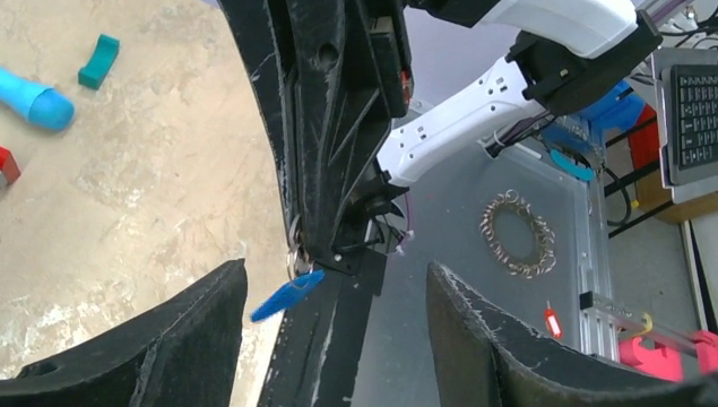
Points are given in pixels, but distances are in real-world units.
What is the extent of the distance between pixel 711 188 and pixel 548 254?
0.290 metres

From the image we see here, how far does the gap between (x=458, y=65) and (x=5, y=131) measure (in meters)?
0.671

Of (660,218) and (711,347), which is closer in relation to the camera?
(711,347)

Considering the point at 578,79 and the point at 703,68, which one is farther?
the point at 703,68

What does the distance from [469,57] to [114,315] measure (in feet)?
2.155

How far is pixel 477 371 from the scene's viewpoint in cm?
8.5

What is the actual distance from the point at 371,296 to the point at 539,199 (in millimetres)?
443

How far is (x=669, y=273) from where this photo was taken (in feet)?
8.105

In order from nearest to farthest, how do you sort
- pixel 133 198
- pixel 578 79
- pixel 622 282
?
1. pixel 578 79
2. pixel 133 198
3. pixel 622 282

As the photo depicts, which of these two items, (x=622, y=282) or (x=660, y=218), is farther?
(x=660, y=218)

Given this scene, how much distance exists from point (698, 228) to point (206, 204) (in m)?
2.849

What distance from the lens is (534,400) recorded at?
0.196 ft

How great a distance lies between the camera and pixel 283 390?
0.587 meters

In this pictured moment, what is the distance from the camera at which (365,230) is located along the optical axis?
2.372 feet

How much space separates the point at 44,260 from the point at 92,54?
301 mm

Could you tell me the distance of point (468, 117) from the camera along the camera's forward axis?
54.0 cm

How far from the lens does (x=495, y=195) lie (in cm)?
89.2

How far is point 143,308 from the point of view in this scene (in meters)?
0.560

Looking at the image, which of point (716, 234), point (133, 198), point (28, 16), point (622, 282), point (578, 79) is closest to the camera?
point (578, 79)

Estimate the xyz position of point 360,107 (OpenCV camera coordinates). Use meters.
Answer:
(0.000, -0.042, 0.214)

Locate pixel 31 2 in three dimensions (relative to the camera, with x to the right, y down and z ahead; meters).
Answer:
(-0.453, -0.277, 0.659)

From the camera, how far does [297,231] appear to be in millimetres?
197

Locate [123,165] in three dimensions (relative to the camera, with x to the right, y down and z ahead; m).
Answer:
(-0.301, -0.049, 0.619)
